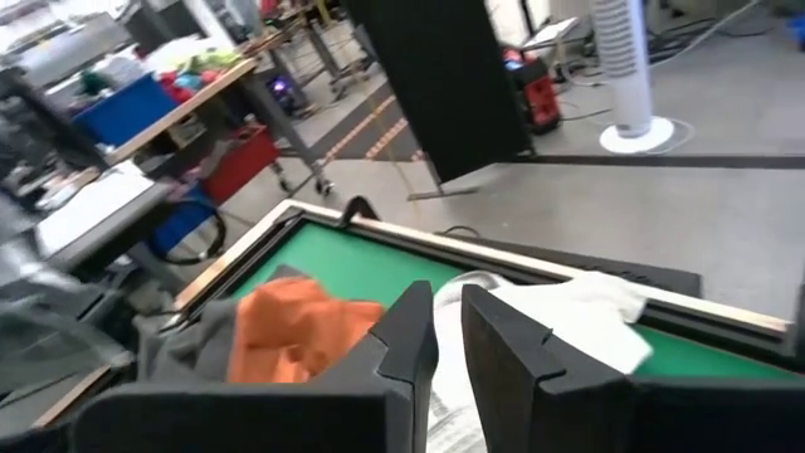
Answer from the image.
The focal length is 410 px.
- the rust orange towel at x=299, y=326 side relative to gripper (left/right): left
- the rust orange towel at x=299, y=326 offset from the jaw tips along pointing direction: 28.9 cm
